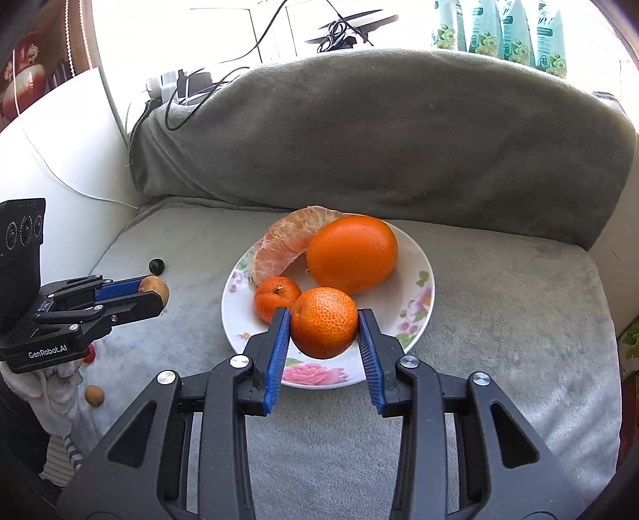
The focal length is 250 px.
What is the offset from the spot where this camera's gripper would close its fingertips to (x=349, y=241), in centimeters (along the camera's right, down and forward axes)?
(2.0, -4.5, 5.3)

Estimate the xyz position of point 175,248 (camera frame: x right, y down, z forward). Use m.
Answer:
(-0.223, -0.006, 0.330)

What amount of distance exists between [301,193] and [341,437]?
269mm

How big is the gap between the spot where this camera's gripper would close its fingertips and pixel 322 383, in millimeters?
47

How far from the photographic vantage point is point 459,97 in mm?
161

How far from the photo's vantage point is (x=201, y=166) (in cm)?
32.6

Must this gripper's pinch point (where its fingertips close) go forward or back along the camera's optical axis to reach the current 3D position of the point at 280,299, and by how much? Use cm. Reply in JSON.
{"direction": "forward", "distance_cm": 6.0}

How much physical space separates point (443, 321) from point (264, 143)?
0.845 feet

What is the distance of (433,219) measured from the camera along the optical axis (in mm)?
268

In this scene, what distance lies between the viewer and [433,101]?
17.4cm

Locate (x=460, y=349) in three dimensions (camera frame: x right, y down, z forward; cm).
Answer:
(11.0, 7.6, 16.1)

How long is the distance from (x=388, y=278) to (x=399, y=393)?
0.148m

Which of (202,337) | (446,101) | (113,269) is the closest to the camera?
(446,101)

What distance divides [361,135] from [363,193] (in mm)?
75

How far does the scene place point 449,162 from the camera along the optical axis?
8.36 inches

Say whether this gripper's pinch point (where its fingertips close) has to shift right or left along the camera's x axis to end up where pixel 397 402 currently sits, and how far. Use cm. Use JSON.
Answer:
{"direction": "right", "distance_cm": 2.3}

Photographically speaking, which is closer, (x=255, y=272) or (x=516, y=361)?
(x=516, y=361)

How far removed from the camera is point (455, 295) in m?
0.197

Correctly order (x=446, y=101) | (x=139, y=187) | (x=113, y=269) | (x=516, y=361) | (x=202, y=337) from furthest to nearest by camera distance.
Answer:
(x=139, y=187) > (x=113, y=269) > (x=202, y=337) > (x=446, y=101) > (x=516, y=361)

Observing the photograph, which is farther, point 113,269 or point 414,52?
point 113,269

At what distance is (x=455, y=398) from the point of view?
62 mm

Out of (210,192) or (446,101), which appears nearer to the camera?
(446,101)

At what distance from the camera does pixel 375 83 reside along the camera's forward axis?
0.182 metres

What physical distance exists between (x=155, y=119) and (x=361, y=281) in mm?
418

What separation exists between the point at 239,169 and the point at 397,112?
0.212m

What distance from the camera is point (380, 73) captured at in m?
0.174

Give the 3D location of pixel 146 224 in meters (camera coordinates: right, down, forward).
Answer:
(-0.358, -0.058, 0.411)
